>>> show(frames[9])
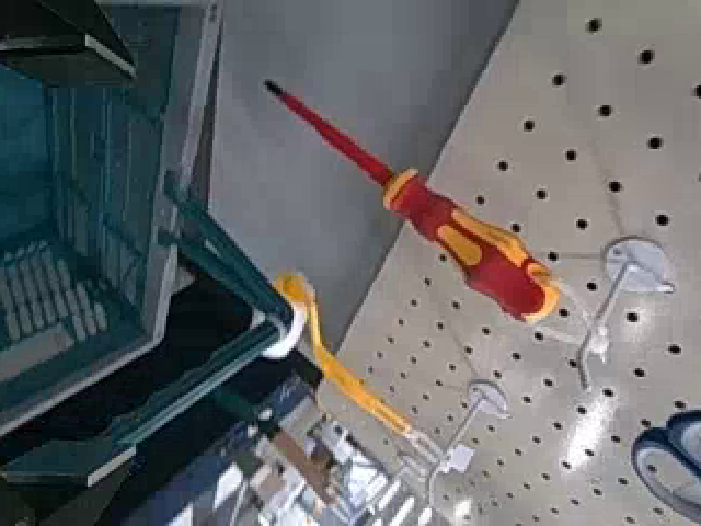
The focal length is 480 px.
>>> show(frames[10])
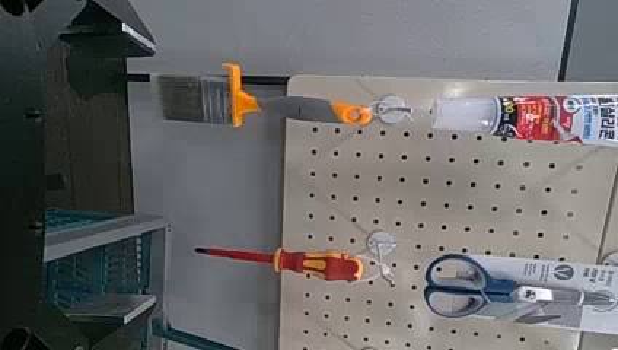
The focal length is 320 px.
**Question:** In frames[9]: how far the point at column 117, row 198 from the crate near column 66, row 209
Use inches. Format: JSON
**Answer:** {"result_in": 3.8}

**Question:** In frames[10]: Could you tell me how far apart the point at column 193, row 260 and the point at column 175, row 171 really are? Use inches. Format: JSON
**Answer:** {"result_in": 5.7}

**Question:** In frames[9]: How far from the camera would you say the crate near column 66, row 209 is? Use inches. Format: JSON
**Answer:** {"result_in": 16.6}

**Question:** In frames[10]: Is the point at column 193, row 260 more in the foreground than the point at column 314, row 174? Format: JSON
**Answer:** {"result": false}

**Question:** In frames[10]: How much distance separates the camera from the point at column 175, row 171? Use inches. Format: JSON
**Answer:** {"result_in": 19.1}

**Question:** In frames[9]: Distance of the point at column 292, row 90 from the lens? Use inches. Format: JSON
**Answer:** {"result_in": 16.4}

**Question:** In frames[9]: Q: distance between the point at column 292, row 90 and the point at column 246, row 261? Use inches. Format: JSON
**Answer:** {"result_in": 7.3}

